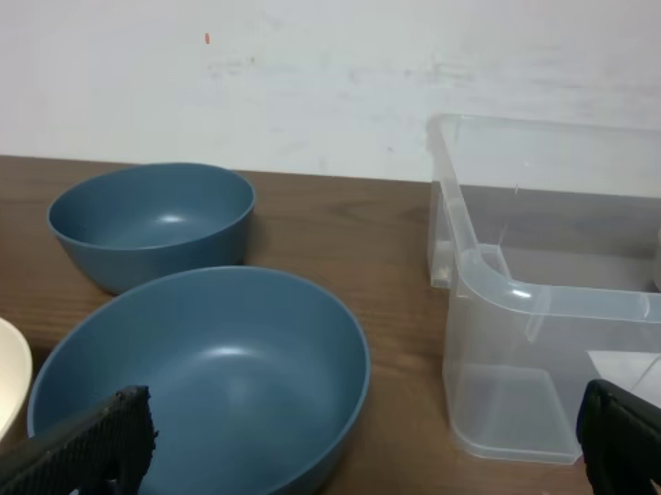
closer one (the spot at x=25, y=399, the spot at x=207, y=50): the spot at x=25, y=399
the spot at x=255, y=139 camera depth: 598 millimeters
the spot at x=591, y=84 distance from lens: 519 millimeters
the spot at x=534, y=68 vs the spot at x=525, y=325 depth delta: 329 millimeters
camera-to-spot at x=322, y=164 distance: 609 millimeters
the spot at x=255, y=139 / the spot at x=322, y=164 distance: 94 millimeters
